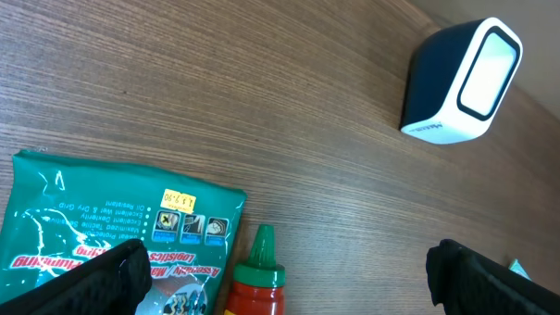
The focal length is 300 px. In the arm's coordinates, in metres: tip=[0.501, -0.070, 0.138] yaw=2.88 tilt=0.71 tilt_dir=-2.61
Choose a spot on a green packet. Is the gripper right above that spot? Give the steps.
Green packet: pixel (87, 204)
Where the gripper would land: (193, 200)
Error right in the picture ≈ -0.063 m
Error up in the picture ≈ 0.002 m
Picture right, in the arm's axes = (cos(yaw), sin(yaw)) = (cos(2.88), sin(2.88)) = (-0.966, 0.259)
Picture up, in the arm's axes = (-sin(yaw), cos(yaw)) = (-0.259, -0.966)
Move = error right * picture right + error up * picture up = -0.063 * (-0.966, 0.259) + 0.002 * (-0.259, -0.966) = (0.060, -0.018) m
Target = tip + move = (0.501, -0.070) + (0.060, -0.018) = (0.561, -0.088) m
Distance to move = sqrt(0.060^2 + (-0.018)^2) = 0.063 m
Lined up (within 0.02 m)? 0.063 >= 0.02, so no
